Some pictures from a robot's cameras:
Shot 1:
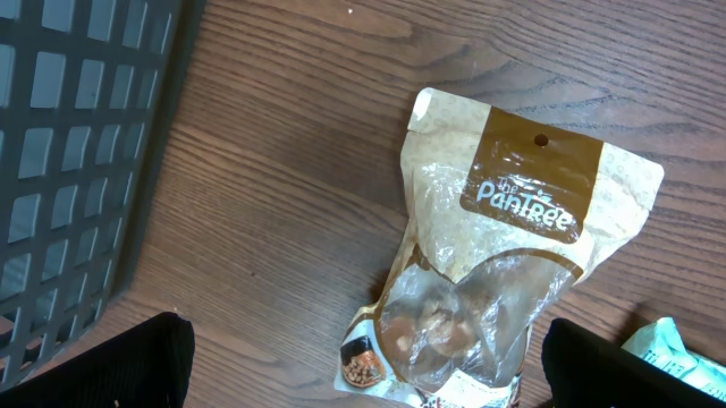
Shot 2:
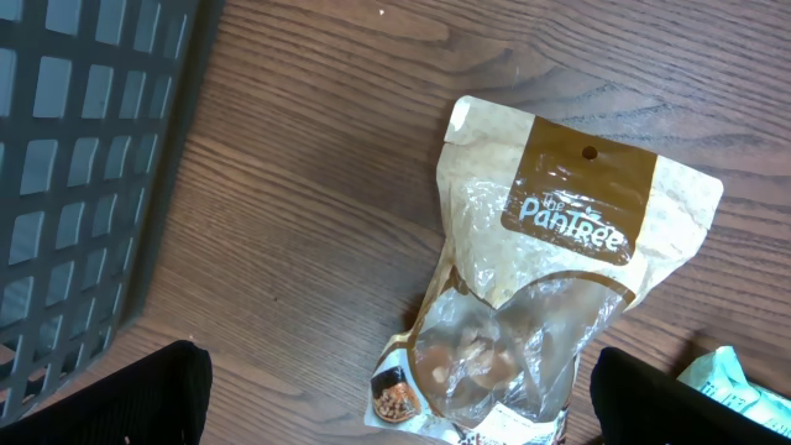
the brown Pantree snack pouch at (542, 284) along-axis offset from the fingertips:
12 centimeters.
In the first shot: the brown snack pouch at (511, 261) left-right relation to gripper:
Right.
